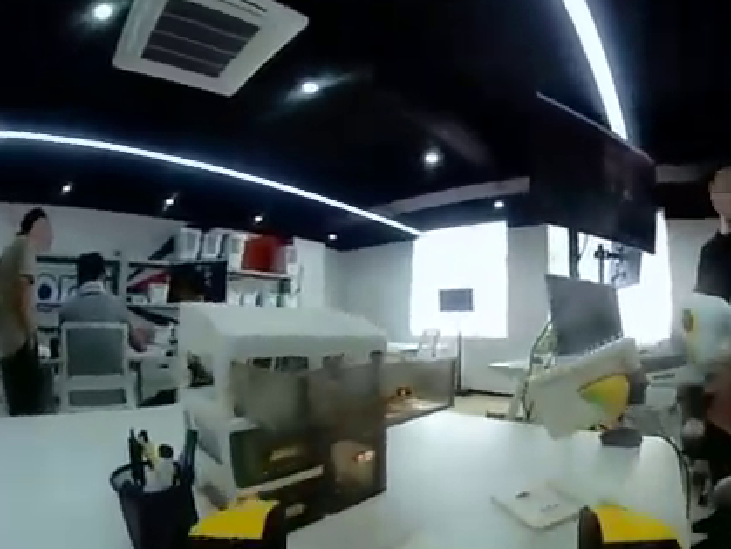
the spot at pixel column 407, row 307 or the spot at pixel column 320, row 481 in front	spot at pixel column 320, row 481
the spot at pixel column 224, row 61 depth (meters)	1.8
camera-to-spot at pixel column 407, row 305 distance (meters)	5.6
distance between the spot at pixel column 224, row 61 and the spot at pixel column 407, row 305 (meters)	4.4
